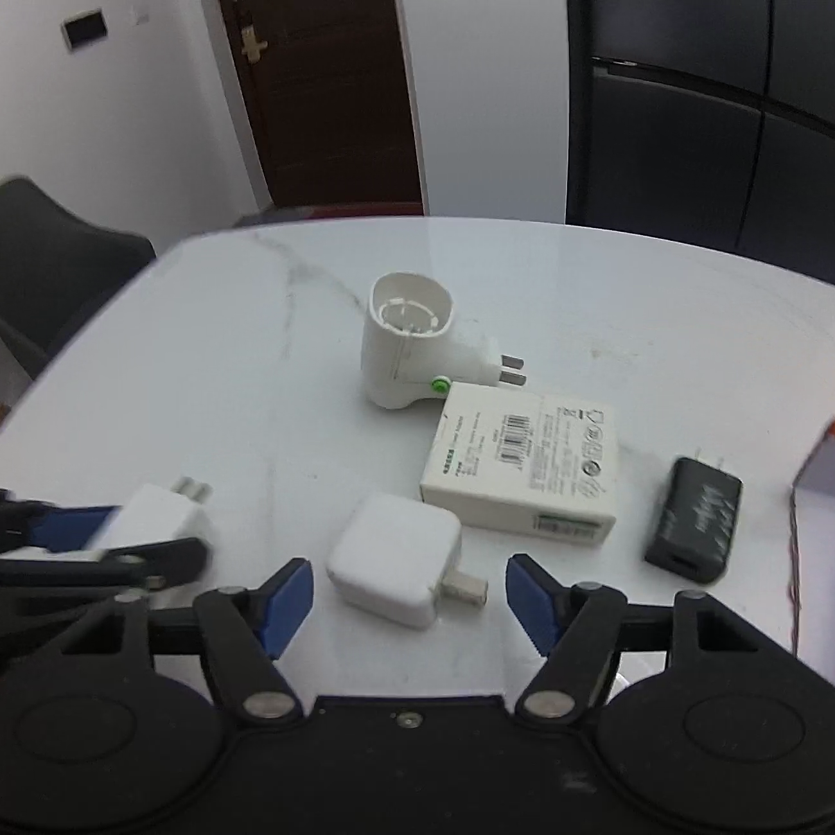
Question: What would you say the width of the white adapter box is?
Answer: 0.075 m.

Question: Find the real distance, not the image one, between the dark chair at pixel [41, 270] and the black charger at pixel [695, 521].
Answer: 1.290 m.

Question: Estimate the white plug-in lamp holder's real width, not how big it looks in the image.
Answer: 0.052 m.

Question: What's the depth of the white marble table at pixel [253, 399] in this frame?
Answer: 0.263 m.

